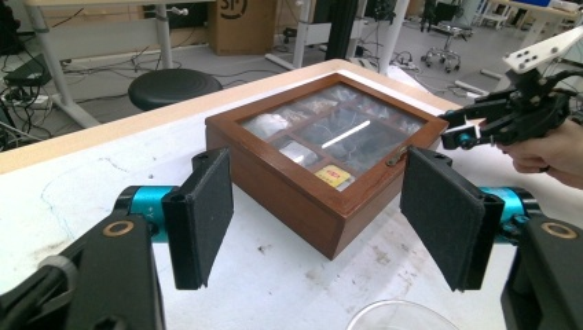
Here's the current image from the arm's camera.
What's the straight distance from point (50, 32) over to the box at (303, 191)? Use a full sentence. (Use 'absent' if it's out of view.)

The actual distance between point (50, 32) and the box at (303, 191) is close to 167.3 cm.

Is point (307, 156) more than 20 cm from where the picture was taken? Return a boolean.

True

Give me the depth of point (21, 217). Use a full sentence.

Measured from the camera, point (21, 217) is 26.9 cm away.

